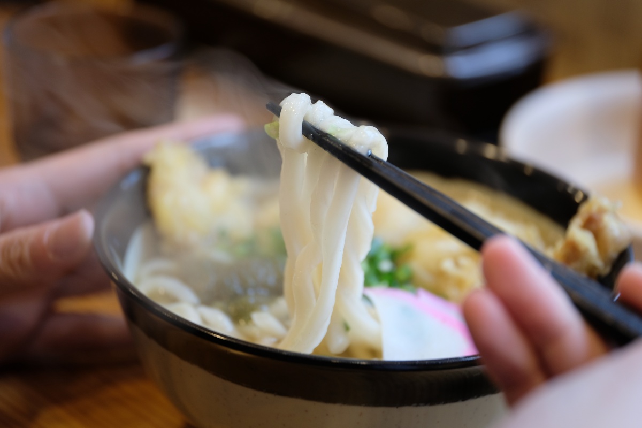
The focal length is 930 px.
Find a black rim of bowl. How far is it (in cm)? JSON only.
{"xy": [283, 353], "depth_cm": 27.0}
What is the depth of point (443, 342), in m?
0.310
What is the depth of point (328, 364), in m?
0.269
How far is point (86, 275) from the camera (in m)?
0.399
